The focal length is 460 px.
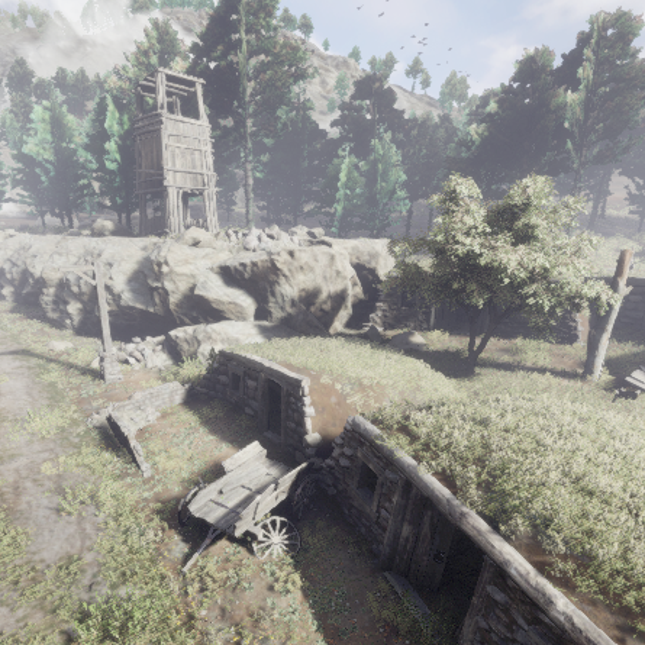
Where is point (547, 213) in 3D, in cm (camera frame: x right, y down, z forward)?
(801, -377, 1739)

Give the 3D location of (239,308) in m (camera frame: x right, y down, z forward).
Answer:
(-3.89, -0.57, 21.80)

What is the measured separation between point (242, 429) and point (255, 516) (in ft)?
17.5

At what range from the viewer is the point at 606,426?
34.7 ft

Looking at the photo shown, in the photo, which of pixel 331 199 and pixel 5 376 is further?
pixel 331 199

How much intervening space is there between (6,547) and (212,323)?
13584 mm

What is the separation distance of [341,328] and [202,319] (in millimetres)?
7532

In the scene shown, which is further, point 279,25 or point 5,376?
point 279,25

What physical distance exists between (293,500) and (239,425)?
205 inches

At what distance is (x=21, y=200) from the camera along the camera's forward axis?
2063 inches

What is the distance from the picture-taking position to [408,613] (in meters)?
8.77

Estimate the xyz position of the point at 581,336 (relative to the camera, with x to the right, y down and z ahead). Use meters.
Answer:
(11.61, 0.77, 21.20)

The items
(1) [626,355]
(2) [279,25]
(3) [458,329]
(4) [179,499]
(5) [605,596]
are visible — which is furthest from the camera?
(2) [279,25]

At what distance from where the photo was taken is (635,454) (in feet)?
30.3

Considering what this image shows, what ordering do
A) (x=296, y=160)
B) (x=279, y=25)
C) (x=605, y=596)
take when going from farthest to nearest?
(x=296, y=160), (x=279, y=25), (x=605, y=596)

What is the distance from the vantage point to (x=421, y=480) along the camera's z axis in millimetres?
9078

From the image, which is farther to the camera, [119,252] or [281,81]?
[281,81]

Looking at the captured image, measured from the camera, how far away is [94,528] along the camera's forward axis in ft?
34.5

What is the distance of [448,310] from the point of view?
2380 cm

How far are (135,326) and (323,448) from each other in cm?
1441

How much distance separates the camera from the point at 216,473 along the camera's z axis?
13252mm

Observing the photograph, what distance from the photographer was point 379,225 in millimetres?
40131

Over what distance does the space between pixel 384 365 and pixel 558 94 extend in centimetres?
2204
